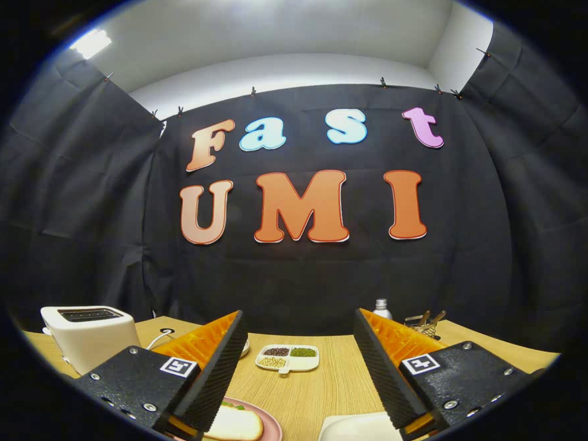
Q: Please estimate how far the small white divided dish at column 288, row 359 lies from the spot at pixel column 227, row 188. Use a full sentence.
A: Measured in 3D, the distance from the small white divided dish at column 288, row 359 to the spot at pixel column 227, row 188 is 31.9 in.
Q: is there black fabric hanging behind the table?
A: yes, black fabric hangs behind the table.
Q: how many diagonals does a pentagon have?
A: a pentagon has five diagonals.
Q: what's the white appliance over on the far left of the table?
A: a toaster
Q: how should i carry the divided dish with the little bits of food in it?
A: keep it level with both hands
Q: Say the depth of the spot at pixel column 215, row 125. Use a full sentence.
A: Measured from the camera, the spot at pixel column 215, row 125 is 42.8 in away.
